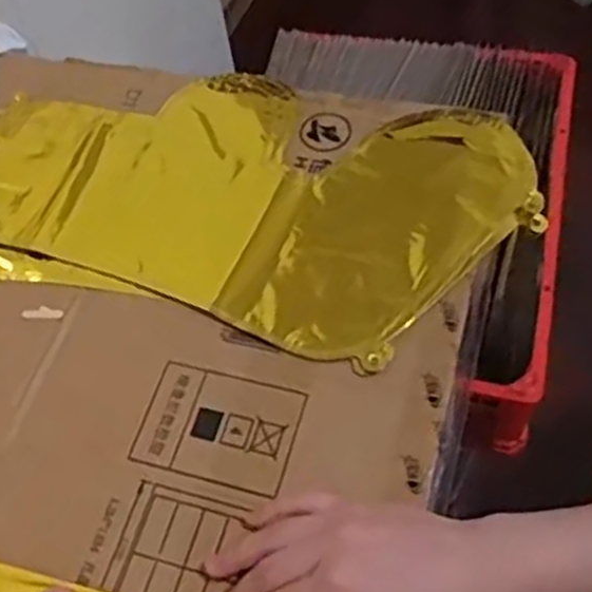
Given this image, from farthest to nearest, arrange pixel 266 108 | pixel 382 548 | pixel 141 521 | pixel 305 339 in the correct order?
1. pixel 266 108
2. pixel 305 339
3. pixel 141 521
4. pixel 382 548

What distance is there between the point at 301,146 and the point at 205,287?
5.41 inches

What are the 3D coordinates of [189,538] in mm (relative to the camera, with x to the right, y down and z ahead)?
(-58, 131, 462)

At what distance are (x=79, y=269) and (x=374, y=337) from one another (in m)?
0.20

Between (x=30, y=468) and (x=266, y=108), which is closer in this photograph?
(x=30, y=468)

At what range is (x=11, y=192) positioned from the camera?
0.60 meters

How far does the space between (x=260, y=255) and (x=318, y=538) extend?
202 millimetres

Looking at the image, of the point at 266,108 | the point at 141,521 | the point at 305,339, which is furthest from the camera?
the point at 266,108

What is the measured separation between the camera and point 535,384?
0.79 m

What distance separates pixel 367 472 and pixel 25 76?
42.4 centimetres

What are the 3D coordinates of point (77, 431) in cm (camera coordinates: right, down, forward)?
(-13.1, 8.1, 50.6)

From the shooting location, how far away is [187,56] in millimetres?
1500

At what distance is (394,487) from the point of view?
0.47 metres

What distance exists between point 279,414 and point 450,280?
138 millimetres

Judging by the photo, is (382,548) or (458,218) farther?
(458,218)

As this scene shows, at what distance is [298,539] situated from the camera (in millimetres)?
427

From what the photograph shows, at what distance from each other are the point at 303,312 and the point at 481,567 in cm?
18.8

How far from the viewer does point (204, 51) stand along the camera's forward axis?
59.20 inches

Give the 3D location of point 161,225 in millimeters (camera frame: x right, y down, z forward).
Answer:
(-92, -49, 572)

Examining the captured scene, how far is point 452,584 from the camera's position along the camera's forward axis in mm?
401

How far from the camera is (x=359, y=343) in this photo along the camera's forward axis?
51.4 centimetres

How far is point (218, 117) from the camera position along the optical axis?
2.015ft

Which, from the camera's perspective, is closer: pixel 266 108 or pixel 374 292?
pixel 374 292
